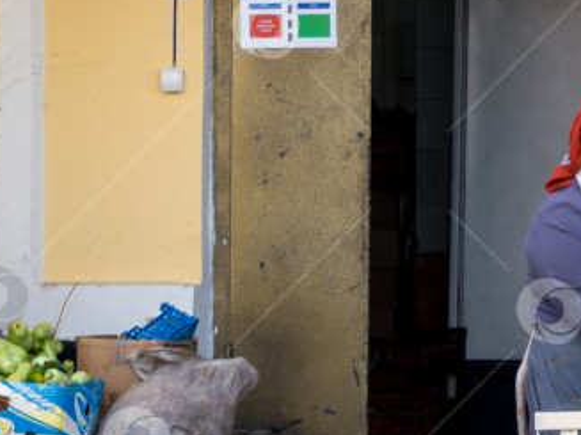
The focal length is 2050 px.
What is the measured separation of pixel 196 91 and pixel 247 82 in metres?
0.24

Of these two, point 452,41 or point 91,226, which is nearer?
point 91,226

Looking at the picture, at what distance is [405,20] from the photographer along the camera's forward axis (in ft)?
41.7

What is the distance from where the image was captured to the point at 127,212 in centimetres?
874

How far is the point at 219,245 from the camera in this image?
8846 millimetres

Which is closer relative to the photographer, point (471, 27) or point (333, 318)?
point (333, 318)

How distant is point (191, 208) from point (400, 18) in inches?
170

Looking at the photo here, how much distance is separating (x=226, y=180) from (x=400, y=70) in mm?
3979

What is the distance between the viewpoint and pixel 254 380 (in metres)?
8.24

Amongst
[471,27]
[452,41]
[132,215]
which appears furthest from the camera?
[452,41]

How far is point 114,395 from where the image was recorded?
27.3 ft

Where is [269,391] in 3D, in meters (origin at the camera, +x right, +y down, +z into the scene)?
(-0.09, 0.76, 8.88)

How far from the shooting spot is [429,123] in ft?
41.6

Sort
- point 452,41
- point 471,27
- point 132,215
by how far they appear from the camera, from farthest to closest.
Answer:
point 452,41
point 471,27
point 132,215

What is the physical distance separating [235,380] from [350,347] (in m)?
0.87

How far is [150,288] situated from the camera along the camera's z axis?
8742 mm

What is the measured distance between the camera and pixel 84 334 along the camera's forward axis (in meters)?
8.76

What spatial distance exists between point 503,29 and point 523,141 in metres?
0.58

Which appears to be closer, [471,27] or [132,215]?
[132,215]

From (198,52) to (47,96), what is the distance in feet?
2.25

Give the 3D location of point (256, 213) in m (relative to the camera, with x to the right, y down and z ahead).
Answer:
(-0.15, -0.02, 8.87)

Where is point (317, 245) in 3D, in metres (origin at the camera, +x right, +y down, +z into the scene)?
(0.12, 0.12, 8.86)

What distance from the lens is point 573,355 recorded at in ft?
20.0
